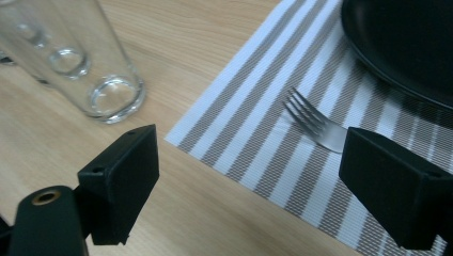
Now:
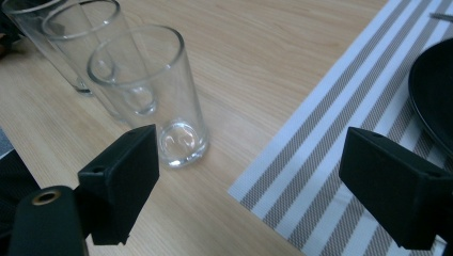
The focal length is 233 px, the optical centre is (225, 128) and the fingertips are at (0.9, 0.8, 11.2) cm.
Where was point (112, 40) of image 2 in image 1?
out of view
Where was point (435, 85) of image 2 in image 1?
[367, 17]
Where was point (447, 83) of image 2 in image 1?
[378, 15]
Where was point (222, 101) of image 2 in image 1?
[160, 55]
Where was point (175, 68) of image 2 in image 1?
out of view
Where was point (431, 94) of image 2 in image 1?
[363, 25]
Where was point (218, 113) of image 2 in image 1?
[156, 66]
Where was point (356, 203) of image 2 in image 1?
[293, 132]
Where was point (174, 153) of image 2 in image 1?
[108, 109]
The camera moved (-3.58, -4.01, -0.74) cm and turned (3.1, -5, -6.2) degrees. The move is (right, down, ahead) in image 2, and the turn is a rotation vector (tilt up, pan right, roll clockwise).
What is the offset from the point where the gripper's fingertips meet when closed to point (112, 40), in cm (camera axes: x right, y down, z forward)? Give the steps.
Match in image 1: out of view, so can't triangulate
Estimated depth ≈ 15.9 cm
Right of the camera = (x - centre x) * depth / focal length = (112 - 225) * 15.9 / 233 = -7.7 cm
Down from the camera = (y - centre y) * depth / focal length = (40 - 128) * 15.9 / 233 = -6.0 cm
From the fingertips = (right, down, depth) - fingertips = (-7.7, -6.0, 15.9) - (0.9, 0.8, 11.2) = (-8.6, -6.8, 4.7) cm
Would closing now pinch that exact spot? no
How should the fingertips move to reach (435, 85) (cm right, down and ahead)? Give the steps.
Match in image 1: (367, 17)
Lens distortion: small
With the camera's turn undone = (367, 17) rotated by (-3.1, 5, 6.2) degrees = (404, 43)
Parallax in y = 43 - 85 = -42 px
Pixels from centre = 43 - 128 = -85 px
Depth = (focal length * move down - pixels from centre * move ahead) / parallax = (233 * (-4.01) - (-85) * (-0.74)) / (-42) = (-934.33 - 62.9) / (-42) = -997.23 / (-42) = 23.7 cm
Right of the camera ≈ 21.6 cm
Down from the camera ≈ -4.4 cm
From the fingertips = (right, down, depth) - fingertips = (21.6, -4.4, 23.7) - (0.9, 0.8, 11.2) = (20.7, -5.2, 12.5) cm
Would closing now pinch that exact spot? no
